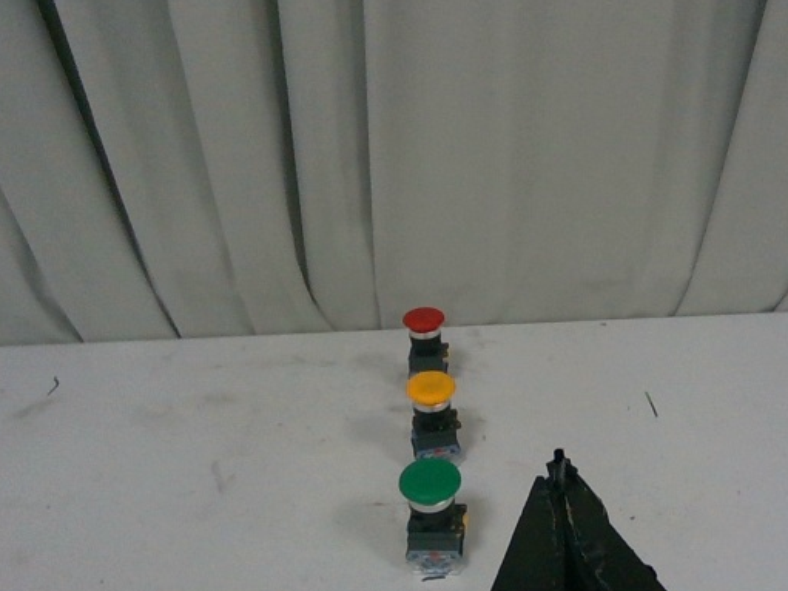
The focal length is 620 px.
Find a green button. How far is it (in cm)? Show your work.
Pixel: (434, 480)
Edge pixels: (400, 481), (460, 481)
Apparent size = 460 - 400 = 60 px
Physical size ≈ 3.6 cm
Depth = focal length · physical size / apparent size = 620 · 3.6 / 60 = 37.2 cm
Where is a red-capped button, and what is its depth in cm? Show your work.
Pixel: (423, 320)
Edge pixels: (403, 320), (443, 320)
Apparent size = 443 - 403 = 40 px
Physical size ≈ 3.6 cm
Depth = focal length · physical size / apparent size = 620 · 3.6 / 40 = 55.8 cm
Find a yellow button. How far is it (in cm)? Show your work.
Pixel: (429, 388)
Edge pixels: (406, 388), (454, 388)
Apparent size = 454 - 406 = 48 px
Physical size ≈ 3.6 cm
Depth = focal length · physical size / apparent size = 620 · 3.6 / 48 = 46.5 cm
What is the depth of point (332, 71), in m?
0.52
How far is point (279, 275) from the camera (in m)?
0.63
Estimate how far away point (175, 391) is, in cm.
60.0
